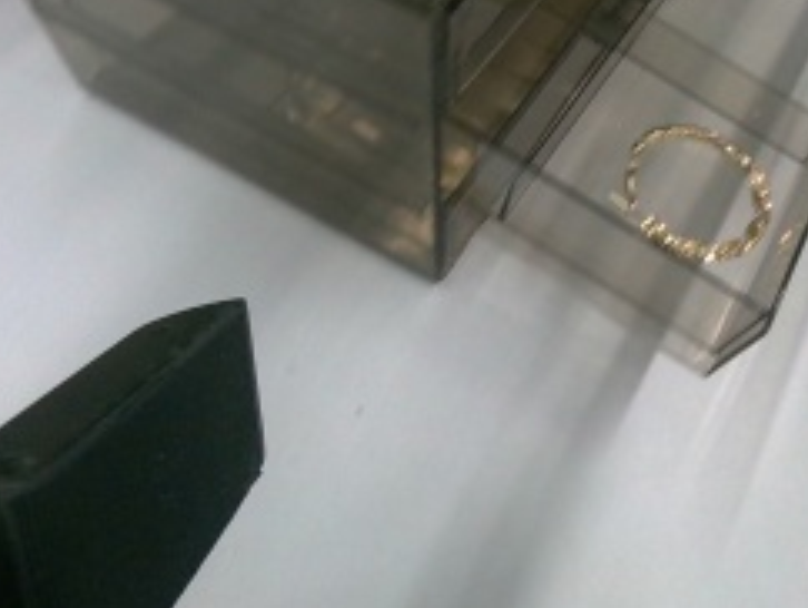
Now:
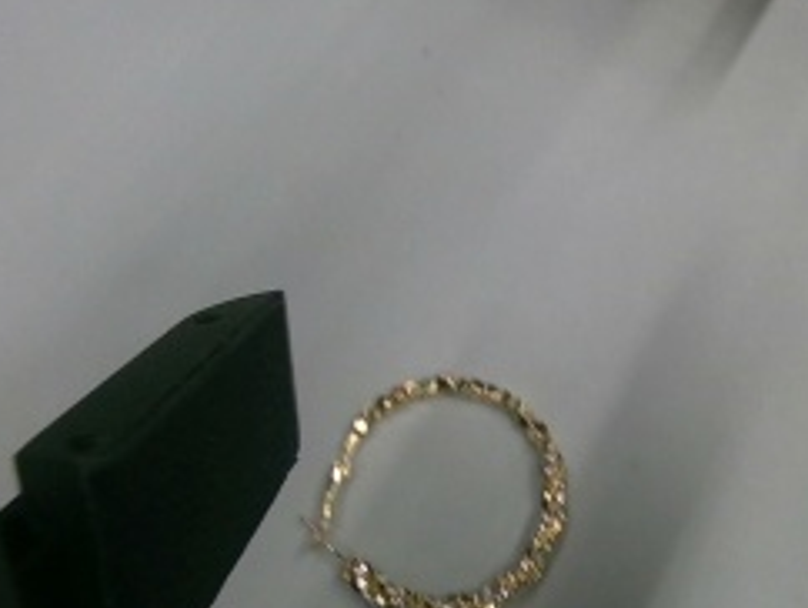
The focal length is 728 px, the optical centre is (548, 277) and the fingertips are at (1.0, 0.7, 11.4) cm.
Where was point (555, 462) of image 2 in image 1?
out of view
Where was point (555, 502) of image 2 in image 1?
out of view
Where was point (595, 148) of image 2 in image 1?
[507, 495]
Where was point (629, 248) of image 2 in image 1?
[535, 597]
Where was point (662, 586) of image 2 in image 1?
out of view
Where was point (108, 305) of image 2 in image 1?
out of view
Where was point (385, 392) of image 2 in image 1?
out of view
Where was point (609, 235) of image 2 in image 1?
[517, 584]
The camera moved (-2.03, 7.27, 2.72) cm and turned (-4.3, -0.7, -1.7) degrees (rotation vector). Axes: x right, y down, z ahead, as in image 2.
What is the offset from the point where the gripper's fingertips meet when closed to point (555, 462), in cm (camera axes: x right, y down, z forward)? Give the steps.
In image 1: out of view, so can't triangulate
Depth by eye ~ 13.9 cm
Right of the camera = (x - centre x) * depth / focal length = (555 - 548) * 13.9 / 728 = 0.1 cm
Down from the camera = (y - centre y) * depth / focal length = (462 - 277) * 13.9 / 728 = 3.5 cm
Offset = (right, down, depth) - fingertips = (0.1, 3.5, 13.9) - (1.0, 0.7, 11.4) = (-0.9, 2.8, 2.5) cm
Between the fingers? no
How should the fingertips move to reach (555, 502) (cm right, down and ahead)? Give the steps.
In image 1: out of view, so can't triangulate
Depth by eye ~ 13.6 cm
Right of the camera = (x - centre x) * depth / focal length = (555 - 548) * 13.6 / 728 = 0.1 cm
Down from the camera = (y - centre y) * depth / focal length = (502 - 277) * 13.6 / 728 = 4.2 cm
Offset = (right, down, depth) - fingertips = (0.1, 4.2, 13.6) - (1.0, 0.7, 11.4) = (-0.9, 3.5, 2.2) cm
Between the fingers? no
